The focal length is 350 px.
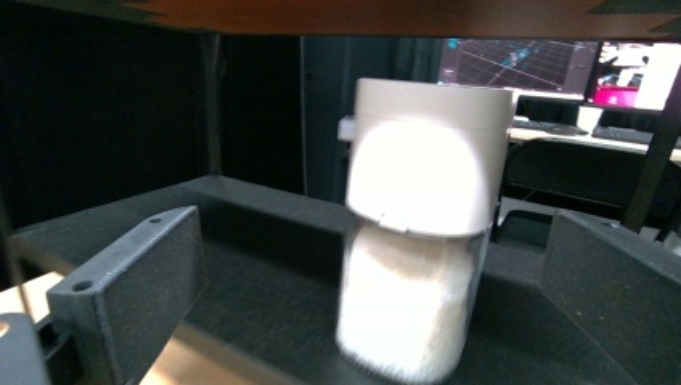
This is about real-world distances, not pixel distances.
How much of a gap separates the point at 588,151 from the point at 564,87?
26.97 inches

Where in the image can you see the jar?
[421,209]

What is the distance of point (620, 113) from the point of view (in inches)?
52.18

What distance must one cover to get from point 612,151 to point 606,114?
669 millimetres

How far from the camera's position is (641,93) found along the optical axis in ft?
4.180

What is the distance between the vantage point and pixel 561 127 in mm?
1235

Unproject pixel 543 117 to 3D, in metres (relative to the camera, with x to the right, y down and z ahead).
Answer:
(0.862, -0.315, 1.469)

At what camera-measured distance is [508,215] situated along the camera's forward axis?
1259mm

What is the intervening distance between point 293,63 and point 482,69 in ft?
2.702

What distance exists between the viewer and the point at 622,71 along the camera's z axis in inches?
50.81

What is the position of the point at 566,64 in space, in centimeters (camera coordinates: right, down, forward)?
(89.3, -50.3, 136.7)

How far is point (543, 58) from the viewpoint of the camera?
1.393 m

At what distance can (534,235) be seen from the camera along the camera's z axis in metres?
1.117

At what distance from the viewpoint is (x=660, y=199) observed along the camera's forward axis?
947mm

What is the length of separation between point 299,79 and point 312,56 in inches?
4.60

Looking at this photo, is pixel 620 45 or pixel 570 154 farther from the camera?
pixel 620 45
